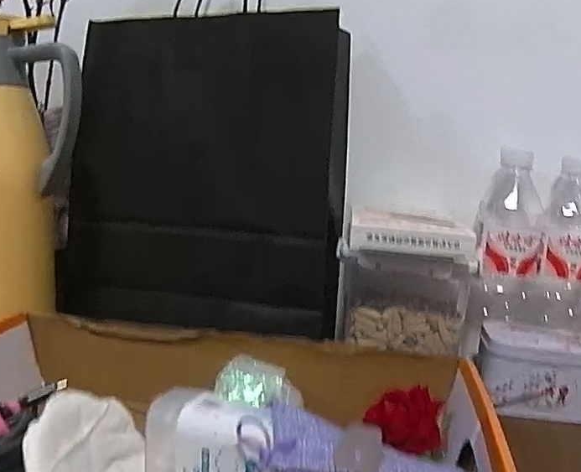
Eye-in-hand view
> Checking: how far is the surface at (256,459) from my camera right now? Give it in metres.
Looks like 0.27 metres.
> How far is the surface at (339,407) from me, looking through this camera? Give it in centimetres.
Approximately 41 centimetres.
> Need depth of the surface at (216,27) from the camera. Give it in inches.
Depth: 21 inches.
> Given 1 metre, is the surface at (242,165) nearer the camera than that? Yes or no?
Yes
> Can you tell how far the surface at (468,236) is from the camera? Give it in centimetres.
I'd estimate 47 centimetres.
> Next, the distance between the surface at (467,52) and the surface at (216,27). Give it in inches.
Best guess: 10 inches.
